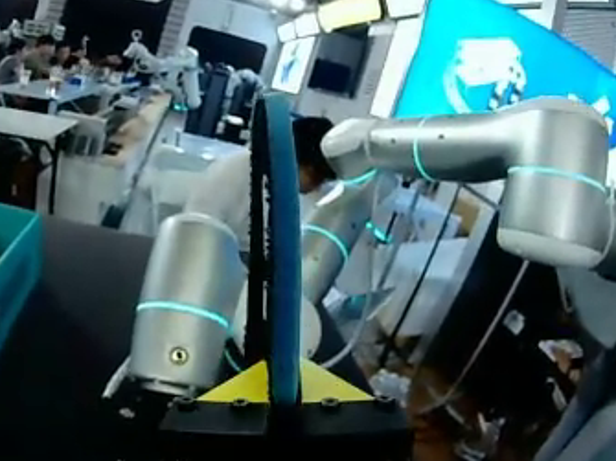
**Question:** Work out how far the spot at [159, 331] is from the camera's viewpoint. Answer in m.
**Answer:** 0.34 m

**Question:** please estimate depth for the spot at [129, 101]
Answer in m.
**Answer:** 3.30 m

**Question:** How much distance separates the camera from the spot at [583, 114]? Answer in m.
**Answer:** 0.32 m

**Question:** what is distance of the spot at [203, 179] to the camera
Answer in m.
**Answer:** 1.33 m

**Question:** So how far away from us is the spot at [326, 92] in this picture? Answer in m.
**Answer:** 5.78 m

